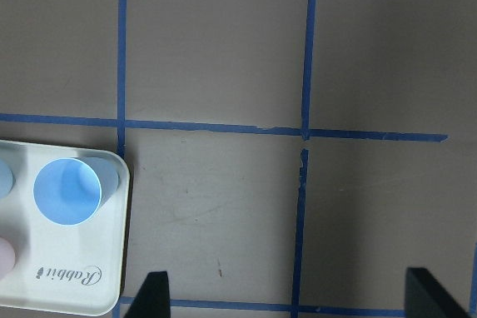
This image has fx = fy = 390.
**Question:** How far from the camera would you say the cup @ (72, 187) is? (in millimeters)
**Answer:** 488

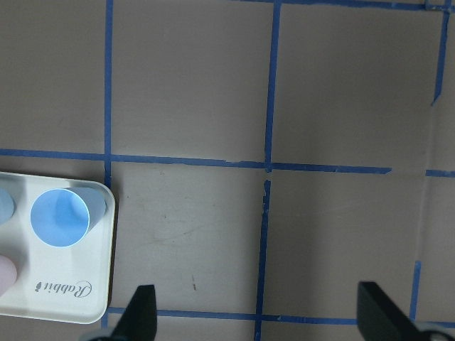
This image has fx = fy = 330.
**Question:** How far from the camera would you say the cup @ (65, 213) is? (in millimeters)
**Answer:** 479

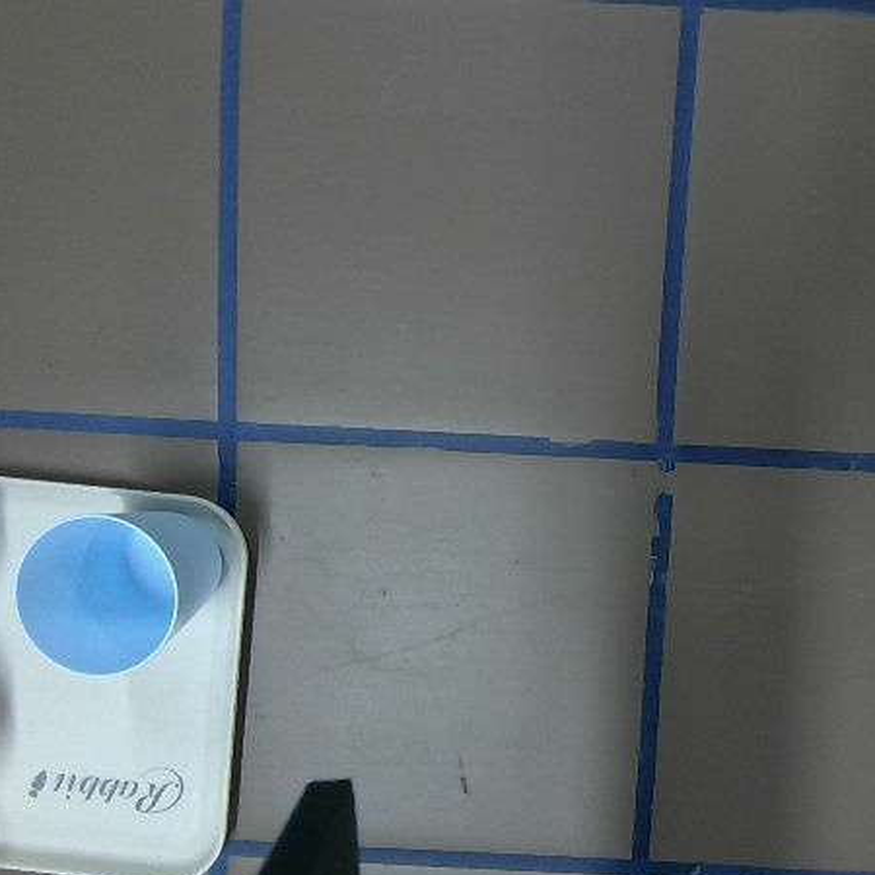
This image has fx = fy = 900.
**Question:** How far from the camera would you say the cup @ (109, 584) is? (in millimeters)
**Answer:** 477

